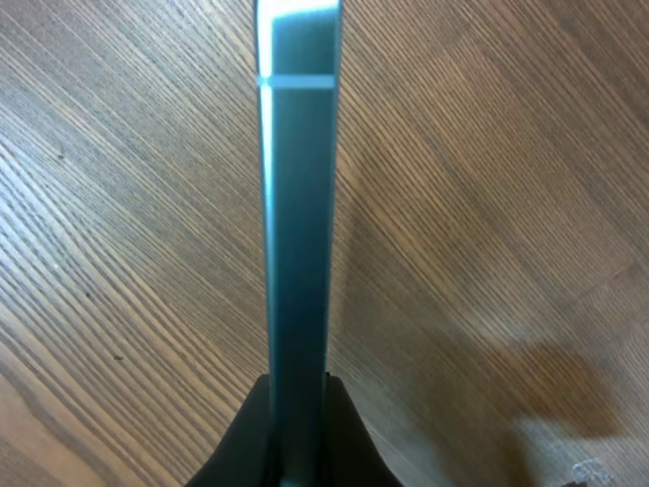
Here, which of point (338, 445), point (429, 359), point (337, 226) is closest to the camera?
point (338, 445)

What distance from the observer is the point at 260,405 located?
7.6 cm

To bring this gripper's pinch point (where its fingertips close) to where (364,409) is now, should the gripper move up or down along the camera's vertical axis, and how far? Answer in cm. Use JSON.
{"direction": "down", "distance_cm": 7.1}

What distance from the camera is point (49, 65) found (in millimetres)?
221

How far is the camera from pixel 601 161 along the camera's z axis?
248mm

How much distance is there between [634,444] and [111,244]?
1.159ft

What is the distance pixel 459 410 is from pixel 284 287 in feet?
0.851

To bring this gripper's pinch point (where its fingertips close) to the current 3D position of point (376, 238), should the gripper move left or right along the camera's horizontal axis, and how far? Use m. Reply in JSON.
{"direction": "right", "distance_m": 0.035}

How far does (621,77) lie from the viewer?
0.779 feet

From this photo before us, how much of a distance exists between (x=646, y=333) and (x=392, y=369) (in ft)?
0.511

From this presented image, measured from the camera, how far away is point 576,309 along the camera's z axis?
26.9 cm

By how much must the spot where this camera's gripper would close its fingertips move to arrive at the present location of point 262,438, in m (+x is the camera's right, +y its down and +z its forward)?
(-0.003, -0.004, -0.029)

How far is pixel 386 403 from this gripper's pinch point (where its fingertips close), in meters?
0.200

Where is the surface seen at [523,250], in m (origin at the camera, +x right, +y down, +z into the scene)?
(0.114, 0.004, 0.258)

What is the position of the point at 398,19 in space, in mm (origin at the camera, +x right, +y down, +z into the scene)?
(37, -114, 225)

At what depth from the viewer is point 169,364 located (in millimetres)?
266

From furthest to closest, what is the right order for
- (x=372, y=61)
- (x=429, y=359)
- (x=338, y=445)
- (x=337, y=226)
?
(x=429, y=359) > (x=337, y=226) > (x=372, y=61) > (x=338, y=445)

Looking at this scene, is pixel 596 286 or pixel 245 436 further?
pixel 596 286

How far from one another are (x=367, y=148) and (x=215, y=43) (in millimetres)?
96

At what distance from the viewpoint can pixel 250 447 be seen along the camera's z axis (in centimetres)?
6.3

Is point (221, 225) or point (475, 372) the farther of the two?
point (475, 372)

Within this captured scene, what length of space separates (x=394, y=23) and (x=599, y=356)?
0.232m

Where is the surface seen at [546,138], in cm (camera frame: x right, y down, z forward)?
(12.0, -5.7, 24.3)

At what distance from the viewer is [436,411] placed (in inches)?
11.09

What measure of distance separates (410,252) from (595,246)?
0.352 ft

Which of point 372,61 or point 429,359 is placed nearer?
point 372,61

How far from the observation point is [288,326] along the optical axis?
0.207ft
